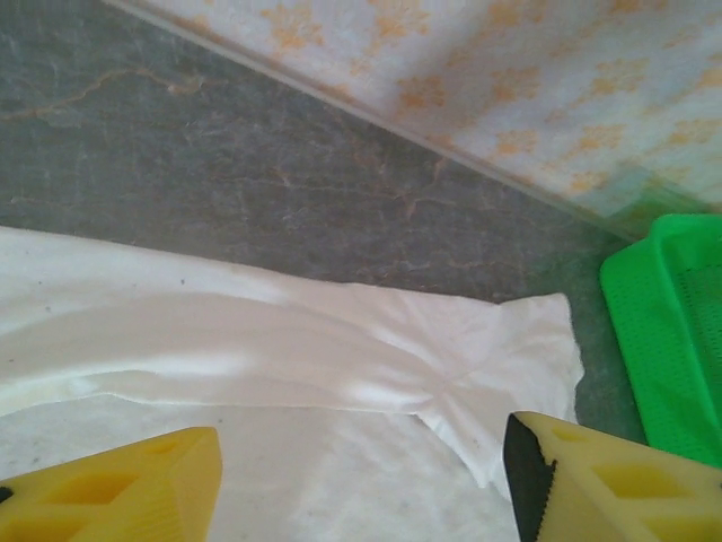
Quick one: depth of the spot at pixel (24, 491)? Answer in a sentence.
The spot at pixel (24, 491) appears at a camera distance of 64 millimetres.
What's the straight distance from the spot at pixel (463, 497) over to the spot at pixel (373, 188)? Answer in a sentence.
The distance from the spot at pixel (463, 497) to the spot at pixel (373, 188) is 302 millimetres.
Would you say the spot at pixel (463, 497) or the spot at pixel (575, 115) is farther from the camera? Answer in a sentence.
In terms of distance to the camera, between the spot at pixel (463, 497) and the spot at pixel (575, 115) the larger belongs to the spot at pixel (575, 115).
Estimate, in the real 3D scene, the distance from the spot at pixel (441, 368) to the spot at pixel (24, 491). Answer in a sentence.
The straight-line distance between the spot at pixel (441, 368) and the spot at pixel (24, 491) is 389 millimetres.
